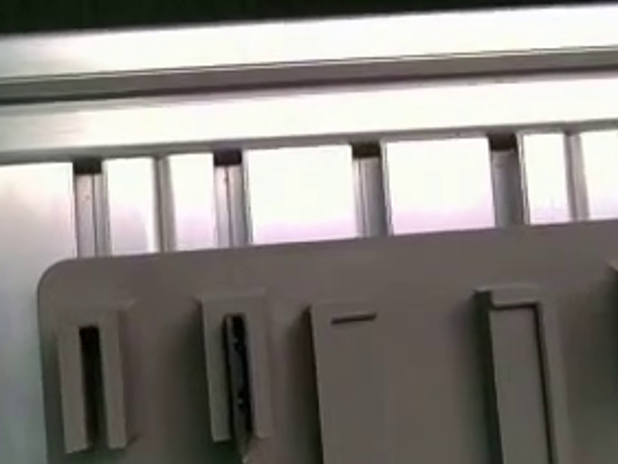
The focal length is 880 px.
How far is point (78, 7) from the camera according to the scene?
1.067 m

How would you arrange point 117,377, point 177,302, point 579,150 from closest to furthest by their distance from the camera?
point 117,377, point 177,302, point 579,150

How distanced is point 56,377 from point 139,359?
0.91 inches

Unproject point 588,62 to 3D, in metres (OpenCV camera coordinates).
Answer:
(0.080, -0.049, 0.268)

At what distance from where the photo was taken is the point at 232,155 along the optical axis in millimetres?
251

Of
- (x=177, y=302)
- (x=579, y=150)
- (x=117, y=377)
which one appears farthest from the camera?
(x=579, y=150)

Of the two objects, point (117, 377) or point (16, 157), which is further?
point (16, 157)

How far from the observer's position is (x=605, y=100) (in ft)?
0.872

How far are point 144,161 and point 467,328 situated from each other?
101 mm

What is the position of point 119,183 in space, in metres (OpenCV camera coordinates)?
(-0.054, -0.014, 0.244)

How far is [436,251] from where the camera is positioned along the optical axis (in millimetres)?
246

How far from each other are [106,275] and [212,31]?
0.250ft

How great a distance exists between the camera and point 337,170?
252 millimetres

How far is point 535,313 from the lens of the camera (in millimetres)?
239

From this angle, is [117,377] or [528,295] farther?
[528,295]

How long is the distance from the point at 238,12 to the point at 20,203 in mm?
895

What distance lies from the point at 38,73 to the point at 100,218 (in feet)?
0.146

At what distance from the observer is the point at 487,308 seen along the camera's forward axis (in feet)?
0.784

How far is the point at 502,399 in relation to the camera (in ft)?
0.770

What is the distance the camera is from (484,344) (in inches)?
9.52

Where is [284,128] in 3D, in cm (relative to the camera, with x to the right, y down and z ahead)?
(-0.7, -2.9, 25.1)
